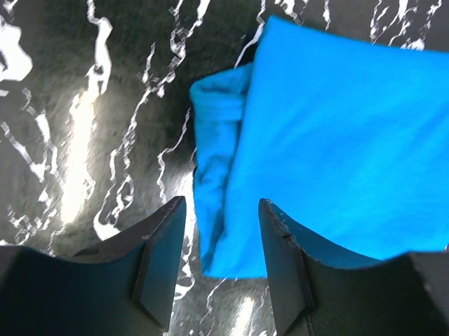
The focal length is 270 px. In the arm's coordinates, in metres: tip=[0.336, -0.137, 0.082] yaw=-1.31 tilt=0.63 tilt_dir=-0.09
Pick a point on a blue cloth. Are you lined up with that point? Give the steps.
Blue cloth: pixel (330, 129)
Spot straight below the gripper: (203, 175)
Error right in the image ≈ 0.092 m
Error up in the image ≈ 0.035 m
Image right, in the arm's axes = (cos(yaw), sin(yaw)) = (cos(-1.31), sin(-1.31)) = (0.258, -0.966)
Image up, in the arm's axes = (-sin(yaw), cos(yaw)) = (0.966, 0.258)
Move = error right × image right + error up × image up = 0.092 × (0.258, -0.966) + 0.035 × (0.966, 0.258) = (0.058, -0.080) m
Goal = tip + move = (0.336, -0.137) + (0.058, -0.080) = (0.394, -0.217) m
Distance to move = √(0.058² + (-0.080)²) = 0.099 m
Lined up (within 0.02 m)? 0.099 ≥ 0.02, so no
